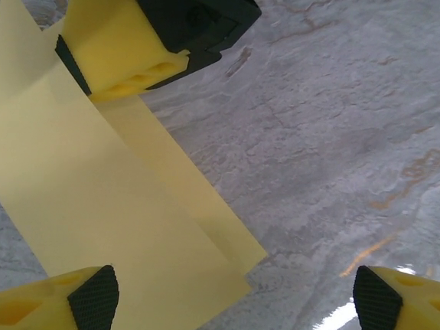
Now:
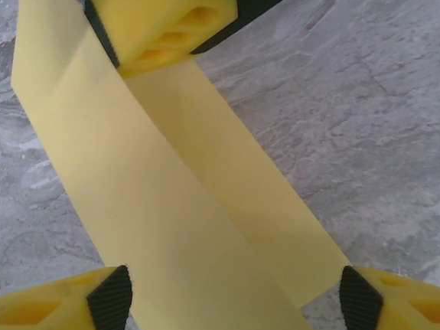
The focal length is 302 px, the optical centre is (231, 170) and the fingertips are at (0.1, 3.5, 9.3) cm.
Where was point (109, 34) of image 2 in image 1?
[81, 69]
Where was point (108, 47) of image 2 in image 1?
[80, 79]
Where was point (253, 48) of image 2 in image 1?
[186, 87]
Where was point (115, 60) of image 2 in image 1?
[86, 89]
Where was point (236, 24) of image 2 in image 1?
[183, 73]
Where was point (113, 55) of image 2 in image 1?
[85, 86]
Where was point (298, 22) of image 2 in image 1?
[220, 71]
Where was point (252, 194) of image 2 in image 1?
[188, 201]
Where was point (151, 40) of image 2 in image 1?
[123, 78]
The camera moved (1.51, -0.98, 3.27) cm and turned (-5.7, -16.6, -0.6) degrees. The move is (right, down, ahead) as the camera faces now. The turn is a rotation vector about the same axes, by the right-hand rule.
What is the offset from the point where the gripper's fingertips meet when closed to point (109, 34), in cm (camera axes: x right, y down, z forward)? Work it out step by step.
Match in image 1: (81, 69)
Lens distortion: small
Corrected for the turn = (81, 69) rotated by (5.7, 16.6, 0.6) degrees = (176, 44)
Parallax in x = 176 - 109 = 67 px
Pixels from centre = 176 - 231 = -55 px
Depth = (focal length * move right - pixels from centre * move ahead) / parallax = (302 * 1.51 - (-55) * 3.27) / 67 = (456.02 - (-179.85)) / 67 = 635.87 / 67 = 9.5 cm
Right of the camera = (x - centre x) * depth / focal length = (109 - 231) * 9.5 / 302 = -3.8 cm
Down from the camera = (y - centre y) * depth / focal length = (34 - 170) * 9.5 / 302 = -4.3 cm
From the fingertips = (right, down, depth) - fingertips = (-3.8, -4.3, 9.5) - (0.1, 3.5, 9.3) = (-3.9, -7.8, 0.2) cm
Would the fingertips close on that exact spot? no
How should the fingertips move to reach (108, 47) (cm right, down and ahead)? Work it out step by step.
Match in image 1: (80, 79)
Lens distortion: small
Corrected for the turn = (80, 79) rotated by (5.7, 16.6, 0.6) degrees = (176, 54)
Parallax in x = 176 - 108 = 68 px
Pixels from centre = 176 - 231 = -55 px
Depth = (focal length * move right - pixels from centre * move ahead) / parallax = (302 * 1.51 - (-55) * 3.27) / 68 = (456.02 - (-179.85)) / 68 = 635.87 / 68 = 9.4 cm
Right of the camera = (x - centre x) * depth / focal length = (108 - 231) * 9.4 / 302 = -3.8 cm
Down from the camera = (y - centre y) * depth / focal length = (47 - 170) * 9.4 / 302 = -3.8 cm
From the fingertips = (right, down, depth) - fingertips = (-3.8, -3.8, 9.4) - (0.1, 3.5, 9.3) = (-3.9, -7.3, 0.1) cm
Would the fingertips close on that exact spot? no
